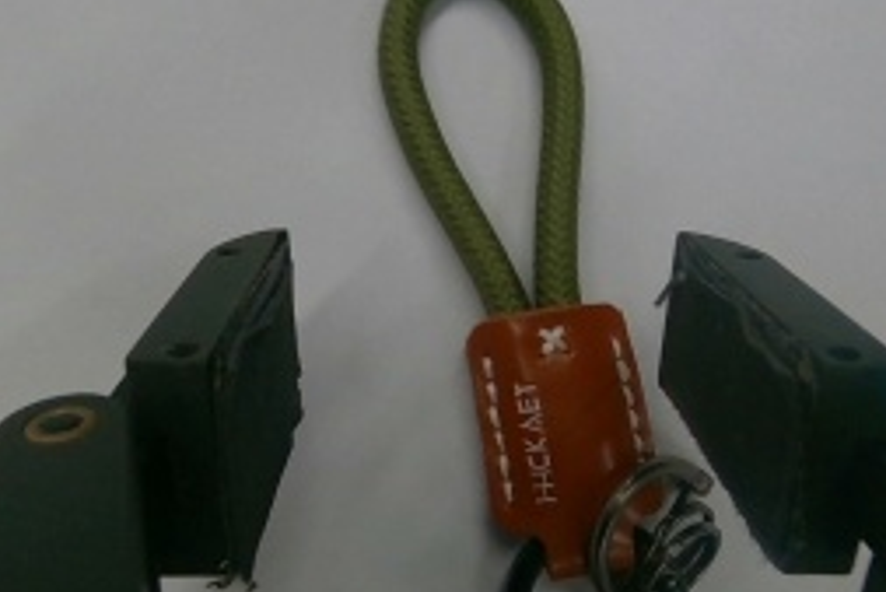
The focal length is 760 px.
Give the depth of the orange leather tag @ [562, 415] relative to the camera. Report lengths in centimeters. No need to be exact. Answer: 11 centimeters.
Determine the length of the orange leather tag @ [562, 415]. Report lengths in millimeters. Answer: 39 millimeters.
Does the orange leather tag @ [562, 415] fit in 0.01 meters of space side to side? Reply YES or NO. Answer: NO.
